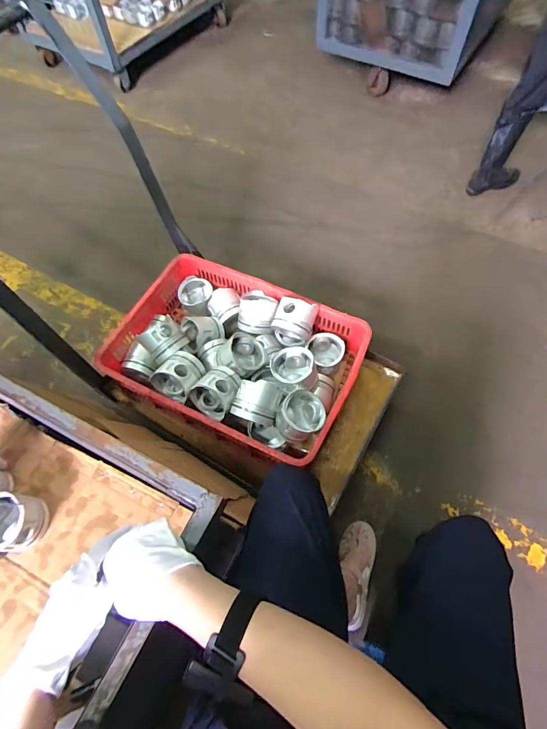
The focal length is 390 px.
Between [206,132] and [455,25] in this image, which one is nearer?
[455,25]

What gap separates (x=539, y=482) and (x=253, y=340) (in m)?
0.937

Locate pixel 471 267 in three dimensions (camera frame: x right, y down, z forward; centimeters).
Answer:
(78.1, -38.2, 153.8)

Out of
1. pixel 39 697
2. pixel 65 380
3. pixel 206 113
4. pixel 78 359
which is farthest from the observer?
pixel 206 113

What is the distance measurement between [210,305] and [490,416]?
935 millimetres

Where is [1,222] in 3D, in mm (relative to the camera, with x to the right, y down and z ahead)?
(-1180, -617, 1696)

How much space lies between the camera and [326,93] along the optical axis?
210.0cm

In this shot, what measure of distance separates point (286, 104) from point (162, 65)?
759mm

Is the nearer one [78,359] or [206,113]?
[78,359]

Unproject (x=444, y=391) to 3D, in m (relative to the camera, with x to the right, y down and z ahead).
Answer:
(0.562, 0.090, 1.283)

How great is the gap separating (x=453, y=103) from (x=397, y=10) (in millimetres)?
491

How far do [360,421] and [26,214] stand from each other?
1796 millimetres

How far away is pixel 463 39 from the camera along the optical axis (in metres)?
1.633

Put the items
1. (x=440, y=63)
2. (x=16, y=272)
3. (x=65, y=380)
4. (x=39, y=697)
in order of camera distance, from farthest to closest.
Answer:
1. (x=440, y=63)
2. (x=16, y=272)
3. (x=65, y=380)
4. (x=39, y=697)

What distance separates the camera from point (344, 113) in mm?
2062

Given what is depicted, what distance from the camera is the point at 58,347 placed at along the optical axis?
38.12 inches

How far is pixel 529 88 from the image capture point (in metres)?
1.341

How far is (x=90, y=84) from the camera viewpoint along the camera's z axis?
2.729 feet

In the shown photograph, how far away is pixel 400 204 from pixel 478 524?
1.359 m

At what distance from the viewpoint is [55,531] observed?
0.786 metres

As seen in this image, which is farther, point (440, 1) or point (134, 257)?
point (440, 1)

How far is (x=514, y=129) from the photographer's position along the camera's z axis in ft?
4.755

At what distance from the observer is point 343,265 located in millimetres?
1450
